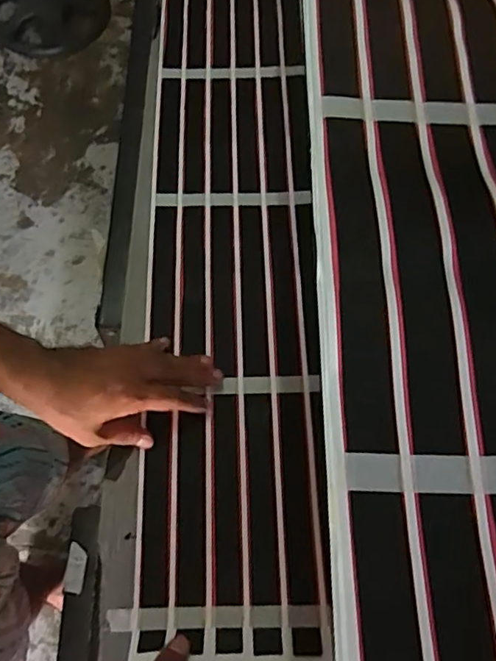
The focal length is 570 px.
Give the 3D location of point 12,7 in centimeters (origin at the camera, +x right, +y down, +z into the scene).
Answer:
(-85.2, -116.7, 200.2)

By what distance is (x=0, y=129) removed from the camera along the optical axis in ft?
5.862

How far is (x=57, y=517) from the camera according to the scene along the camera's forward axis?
132.2cm

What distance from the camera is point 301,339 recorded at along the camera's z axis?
64.6cm

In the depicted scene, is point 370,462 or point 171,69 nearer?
point 370,462

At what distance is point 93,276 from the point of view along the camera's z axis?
5.121 feet

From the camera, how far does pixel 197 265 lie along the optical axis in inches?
28.05

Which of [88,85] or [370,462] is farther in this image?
[88,85]

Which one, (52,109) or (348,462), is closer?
(348,462)

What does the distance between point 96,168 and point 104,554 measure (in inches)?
54.11

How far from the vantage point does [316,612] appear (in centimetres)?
52.5

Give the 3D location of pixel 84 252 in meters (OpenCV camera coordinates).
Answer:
(-0.471, -0.223, 1.602)

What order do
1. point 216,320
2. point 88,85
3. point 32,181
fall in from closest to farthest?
point 216,320
point 32,181
point 88,85

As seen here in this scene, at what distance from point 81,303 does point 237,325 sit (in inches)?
37.74

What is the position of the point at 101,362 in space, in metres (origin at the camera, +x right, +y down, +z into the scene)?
(-0.140, 0.031, 0.534)

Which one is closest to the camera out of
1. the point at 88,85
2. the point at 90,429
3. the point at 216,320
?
the point at 90,429

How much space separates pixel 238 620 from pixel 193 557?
6.9 cm

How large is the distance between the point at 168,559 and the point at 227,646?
0.094m

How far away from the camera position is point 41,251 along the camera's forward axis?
1.595 meters

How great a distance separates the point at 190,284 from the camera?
0.705 m

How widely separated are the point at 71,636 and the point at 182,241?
0.451 m

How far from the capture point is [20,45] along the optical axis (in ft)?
6.553

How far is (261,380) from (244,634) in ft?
0.803
